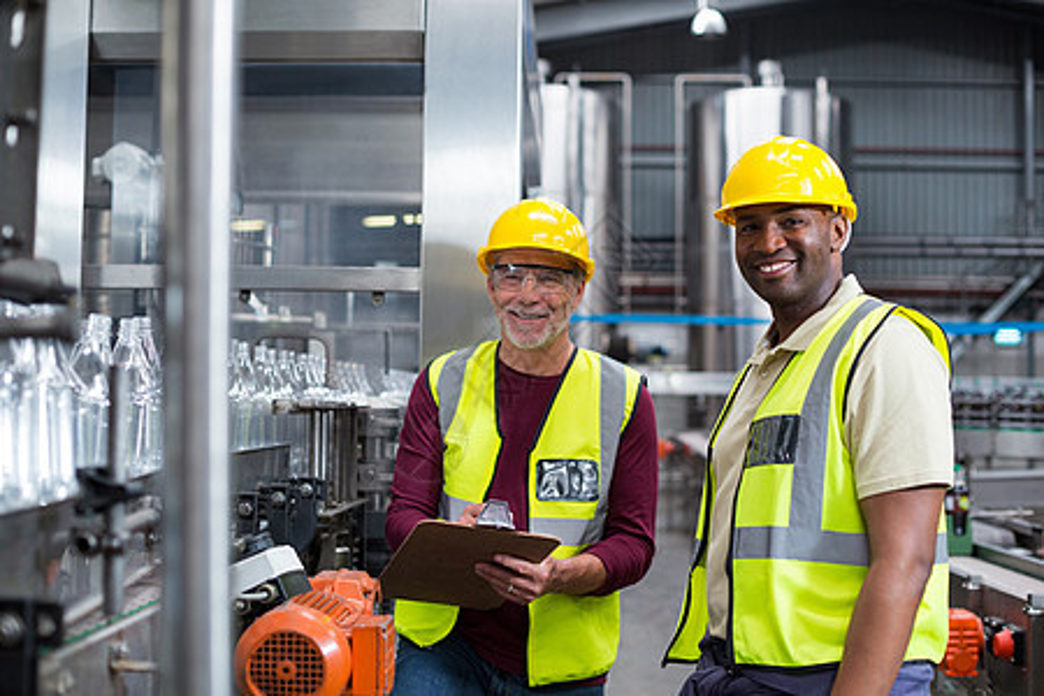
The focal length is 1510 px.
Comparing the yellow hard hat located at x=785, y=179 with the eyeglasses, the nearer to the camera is the yellow hard hat.
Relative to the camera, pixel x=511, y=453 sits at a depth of 289 cm.
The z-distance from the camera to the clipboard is 262 cm.
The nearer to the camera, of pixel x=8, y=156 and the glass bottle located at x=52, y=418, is pixel x=8, y=156.
